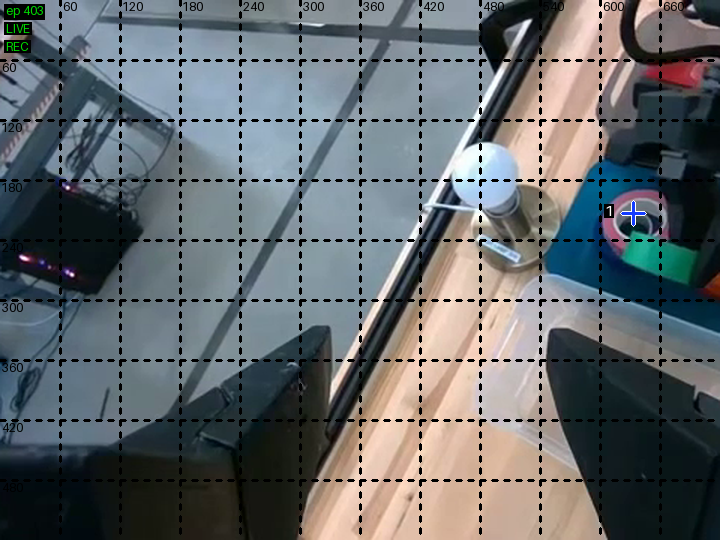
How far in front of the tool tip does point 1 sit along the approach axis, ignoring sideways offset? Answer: 337 millimeters
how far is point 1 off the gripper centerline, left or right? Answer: 203 millimeters right
